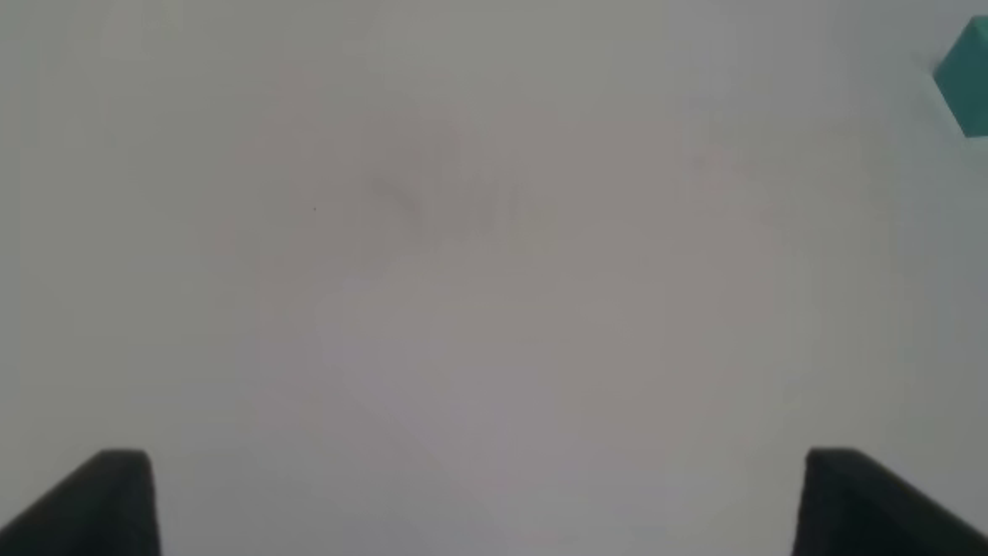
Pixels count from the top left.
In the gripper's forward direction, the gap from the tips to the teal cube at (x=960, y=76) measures 35.5 centimeters.
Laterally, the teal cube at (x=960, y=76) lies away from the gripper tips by 22.6 centimeters to the right.
